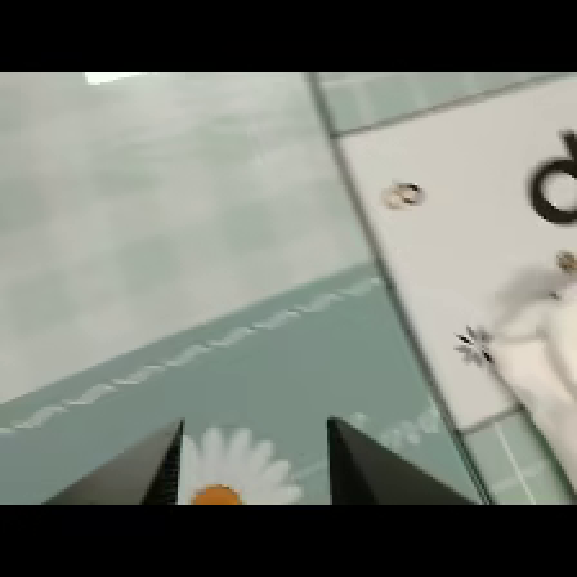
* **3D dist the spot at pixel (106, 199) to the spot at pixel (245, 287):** 12.9cm
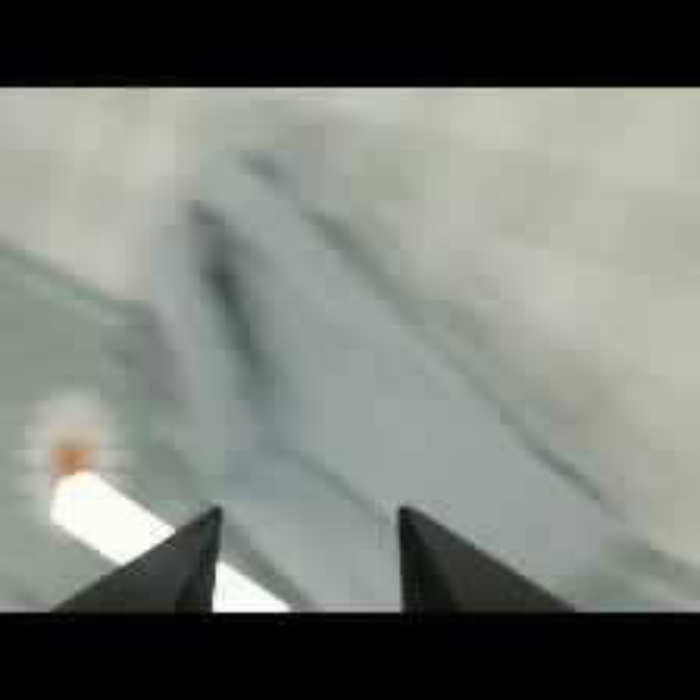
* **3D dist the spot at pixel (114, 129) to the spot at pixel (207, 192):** 9.8cm
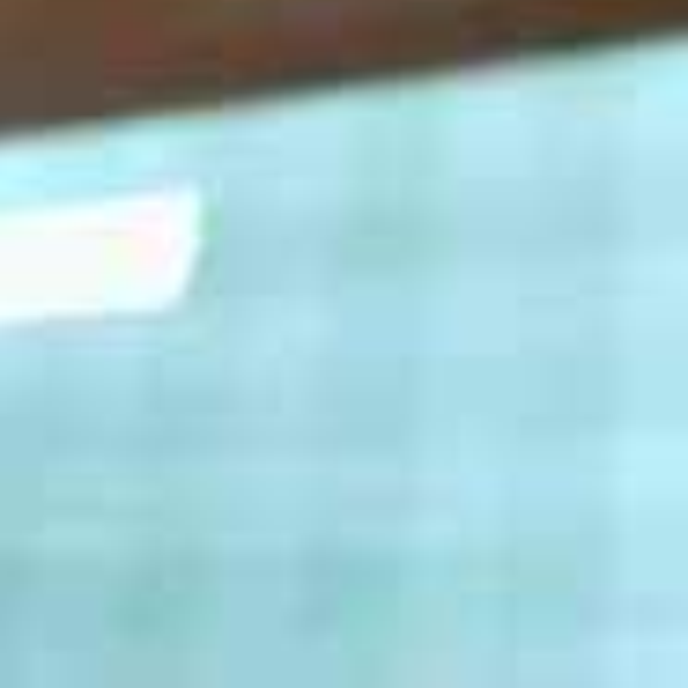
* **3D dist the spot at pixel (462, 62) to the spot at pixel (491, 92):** 2.0cm
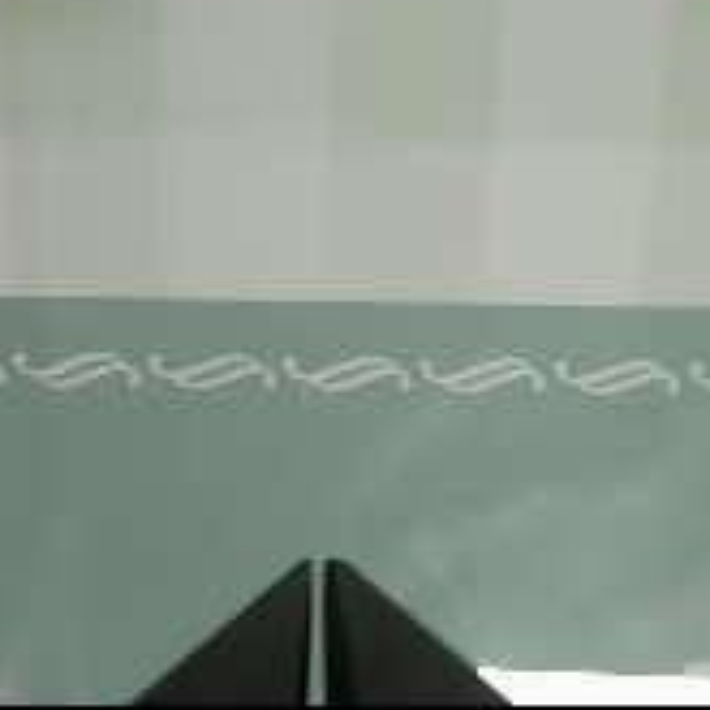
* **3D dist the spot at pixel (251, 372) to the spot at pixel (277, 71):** 7.9cm
